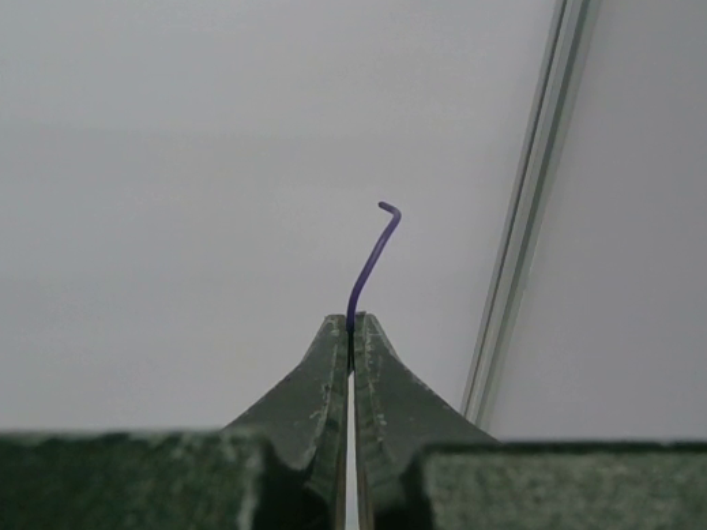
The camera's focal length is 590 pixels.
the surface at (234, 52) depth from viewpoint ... 21.6 inches.
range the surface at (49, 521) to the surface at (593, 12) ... 25.2 inches.
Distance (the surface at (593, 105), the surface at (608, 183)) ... 3.2 inches.
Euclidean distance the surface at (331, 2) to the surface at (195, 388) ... 18.0 inches.
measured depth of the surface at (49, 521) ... 1.2 inches.
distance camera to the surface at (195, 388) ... 27.7 inches.
